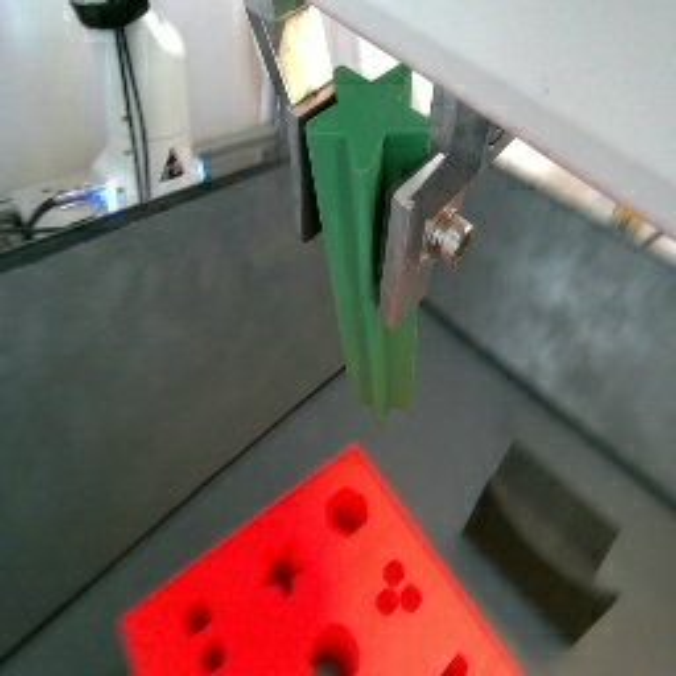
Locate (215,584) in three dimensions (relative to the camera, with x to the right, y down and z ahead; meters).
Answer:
(-0.091, 0.145, 0.325)

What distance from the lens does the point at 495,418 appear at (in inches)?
21.39

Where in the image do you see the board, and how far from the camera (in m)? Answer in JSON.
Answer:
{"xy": [275, 595], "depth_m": 0.326}

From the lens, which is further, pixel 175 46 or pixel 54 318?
pixel 175 46

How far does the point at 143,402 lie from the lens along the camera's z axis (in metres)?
0.392

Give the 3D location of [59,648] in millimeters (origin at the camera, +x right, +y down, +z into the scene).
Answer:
(-217, 185, 329)

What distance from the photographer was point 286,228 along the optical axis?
1.672ft

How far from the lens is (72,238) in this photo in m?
0.367

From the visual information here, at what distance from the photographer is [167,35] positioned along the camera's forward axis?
509 mm

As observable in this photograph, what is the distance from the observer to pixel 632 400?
0.527m

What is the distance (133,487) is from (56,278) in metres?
0.155

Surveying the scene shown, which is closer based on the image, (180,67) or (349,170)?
(349,170)

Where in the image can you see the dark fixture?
(542,542)

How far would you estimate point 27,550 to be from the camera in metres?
0.329

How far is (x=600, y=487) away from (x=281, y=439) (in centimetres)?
39.0

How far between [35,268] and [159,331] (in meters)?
0.108

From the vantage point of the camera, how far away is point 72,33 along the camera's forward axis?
65.5 cm

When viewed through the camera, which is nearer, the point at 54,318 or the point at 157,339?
the point at 54,318

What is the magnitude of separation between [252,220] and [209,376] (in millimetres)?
145
